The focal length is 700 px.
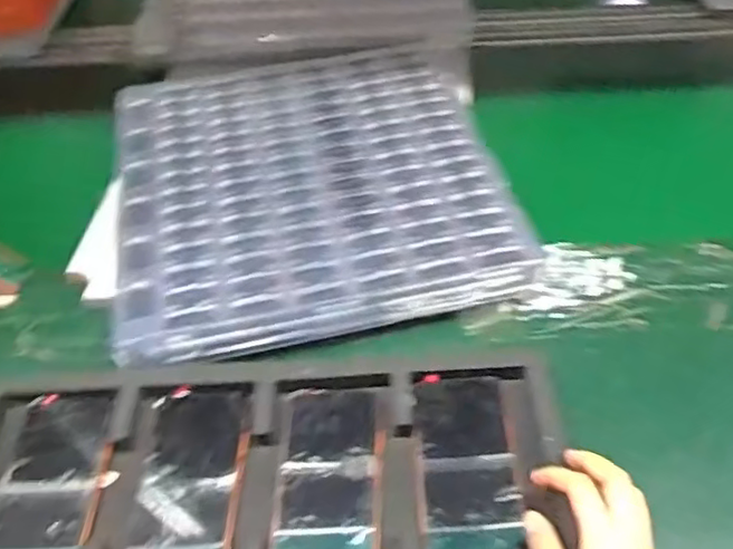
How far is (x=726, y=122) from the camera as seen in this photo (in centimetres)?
83.2

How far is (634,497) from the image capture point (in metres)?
0.480

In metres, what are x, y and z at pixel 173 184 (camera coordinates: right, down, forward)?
(-0.200, -0.094, 0.744)

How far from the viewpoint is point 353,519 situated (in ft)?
1.754

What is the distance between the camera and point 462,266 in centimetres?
64.7

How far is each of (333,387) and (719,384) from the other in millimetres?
344

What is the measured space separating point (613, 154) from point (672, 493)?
1.593ft

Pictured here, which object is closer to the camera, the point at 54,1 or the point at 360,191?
the point at 360,191

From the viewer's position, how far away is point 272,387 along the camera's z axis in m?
0.604

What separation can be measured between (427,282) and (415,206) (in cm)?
9.8

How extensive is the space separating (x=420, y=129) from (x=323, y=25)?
31.0cm

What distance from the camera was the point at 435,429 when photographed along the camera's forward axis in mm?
572

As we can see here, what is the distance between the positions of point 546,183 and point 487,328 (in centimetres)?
36.0

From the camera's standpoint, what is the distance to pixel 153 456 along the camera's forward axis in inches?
22.89

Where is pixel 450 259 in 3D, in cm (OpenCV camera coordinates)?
(7.9, -1.4, 64.9)

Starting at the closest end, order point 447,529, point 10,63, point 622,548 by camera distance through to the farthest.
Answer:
point 622,548, point 447,529, point 10,63

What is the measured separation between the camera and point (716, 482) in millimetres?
559

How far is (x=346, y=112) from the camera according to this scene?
2.670 ft

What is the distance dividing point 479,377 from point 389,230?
174mm

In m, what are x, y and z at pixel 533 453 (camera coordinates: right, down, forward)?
(0.134, 0.143, 0.553)

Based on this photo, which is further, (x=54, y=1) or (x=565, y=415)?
(x=54, y=1)

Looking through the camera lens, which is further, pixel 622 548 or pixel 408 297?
pixel 408 297

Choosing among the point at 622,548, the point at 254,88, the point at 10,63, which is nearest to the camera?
the point at 622,548
